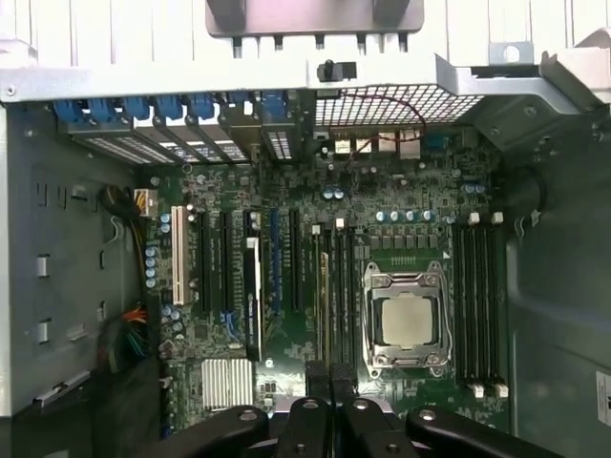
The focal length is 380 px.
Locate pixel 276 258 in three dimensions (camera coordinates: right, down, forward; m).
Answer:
(-0.024, 0.021, 0.333)

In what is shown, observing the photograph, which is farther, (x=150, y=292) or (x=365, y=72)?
(x=150, y=292)

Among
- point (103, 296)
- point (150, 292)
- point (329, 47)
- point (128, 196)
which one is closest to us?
point (103, 296)

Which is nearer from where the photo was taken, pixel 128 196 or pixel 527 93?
pixel 527 93

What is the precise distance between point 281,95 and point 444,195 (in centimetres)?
18.9

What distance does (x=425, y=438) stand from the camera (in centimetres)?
10.3

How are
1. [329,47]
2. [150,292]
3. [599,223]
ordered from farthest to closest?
1. [329,47]
2. [150,292]
3. [599,223]

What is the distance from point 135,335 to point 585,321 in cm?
32.3

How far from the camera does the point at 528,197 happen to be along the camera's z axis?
29.9 centimetres

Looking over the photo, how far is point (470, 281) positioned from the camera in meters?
0.334

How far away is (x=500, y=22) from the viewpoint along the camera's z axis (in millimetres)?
358

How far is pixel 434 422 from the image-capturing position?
0.104 m

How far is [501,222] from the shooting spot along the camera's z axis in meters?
0.326

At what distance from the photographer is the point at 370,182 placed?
1.110 feet

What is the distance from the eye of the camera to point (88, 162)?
10.49 inches

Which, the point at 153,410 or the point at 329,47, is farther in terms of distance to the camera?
the point at 329,47

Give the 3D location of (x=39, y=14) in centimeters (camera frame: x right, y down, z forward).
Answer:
(-25.8, -21.5, 36.6)

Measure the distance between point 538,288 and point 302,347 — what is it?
0.199m

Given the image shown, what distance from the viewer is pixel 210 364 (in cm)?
33.0

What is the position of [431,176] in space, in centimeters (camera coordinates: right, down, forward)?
(11.5, -5.2, 33.8)

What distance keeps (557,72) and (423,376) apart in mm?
254

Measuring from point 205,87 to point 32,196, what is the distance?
0.393 ft

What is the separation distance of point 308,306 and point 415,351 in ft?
0.332
